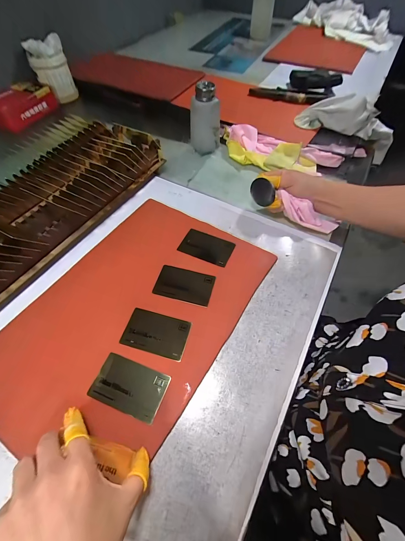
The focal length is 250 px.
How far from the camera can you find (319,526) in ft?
0.925

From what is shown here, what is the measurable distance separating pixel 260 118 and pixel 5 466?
874mm

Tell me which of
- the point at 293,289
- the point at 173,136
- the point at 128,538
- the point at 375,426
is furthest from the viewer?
the point at 173,136

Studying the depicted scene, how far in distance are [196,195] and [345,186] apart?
26.0cm

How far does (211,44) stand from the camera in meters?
0.985

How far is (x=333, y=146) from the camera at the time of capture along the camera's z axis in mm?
543

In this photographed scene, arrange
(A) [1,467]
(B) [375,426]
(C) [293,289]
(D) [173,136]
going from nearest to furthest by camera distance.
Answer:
(B) [375,426], (A) [1,467], (C) [293,289], (D) [173,136]

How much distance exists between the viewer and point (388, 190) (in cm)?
38.1

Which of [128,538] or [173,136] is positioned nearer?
[128,538]

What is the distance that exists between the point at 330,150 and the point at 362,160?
8.7 centimetres

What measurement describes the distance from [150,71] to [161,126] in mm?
240

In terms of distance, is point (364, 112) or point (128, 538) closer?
point (128, 538)

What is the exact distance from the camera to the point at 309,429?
300mm

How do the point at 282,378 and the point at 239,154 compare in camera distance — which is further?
the point at 239,154

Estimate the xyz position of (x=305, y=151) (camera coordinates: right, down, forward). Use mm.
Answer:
(221, -255, 536)

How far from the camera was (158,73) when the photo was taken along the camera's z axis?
808mm

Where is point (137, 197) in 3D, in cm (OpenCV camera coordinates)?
(-13.1, -14.5, 49.9)

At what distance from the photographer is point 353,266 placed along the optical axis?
4.351ft

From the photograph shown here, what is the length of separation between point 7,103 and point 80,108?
0.691ft

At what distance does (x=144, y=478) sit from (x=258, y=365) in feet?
0.547

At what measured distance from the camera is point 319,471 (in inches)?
10.97

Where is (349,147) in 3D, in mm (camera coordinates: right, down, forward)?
(323, -270, 549)

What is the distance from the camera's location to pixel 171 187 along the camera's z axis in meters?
0.517
